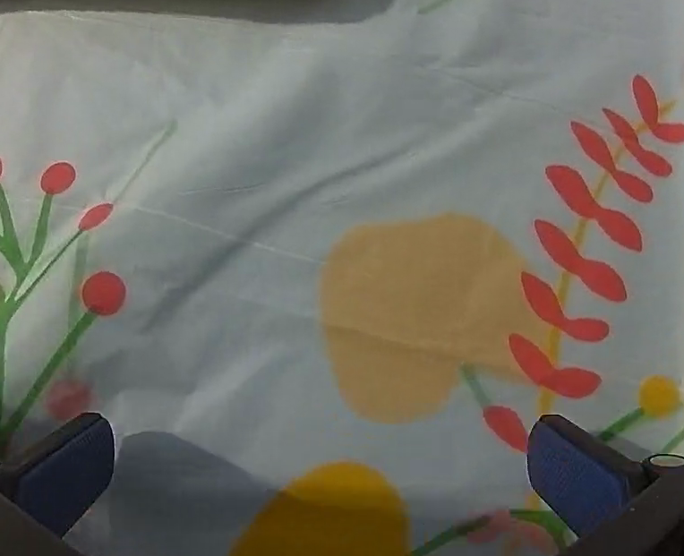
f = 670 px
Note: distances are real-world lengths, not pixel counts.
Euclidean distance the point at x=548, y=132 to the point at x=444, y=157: 3.5 cm.
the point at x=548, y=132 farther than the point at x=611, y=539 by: 12.1 cm.
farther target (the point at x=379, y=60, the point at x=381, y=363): The point at x=379, y=60.
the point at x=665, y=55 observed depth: 20.4 cm.
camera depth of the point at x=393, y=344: 16.9 cm.
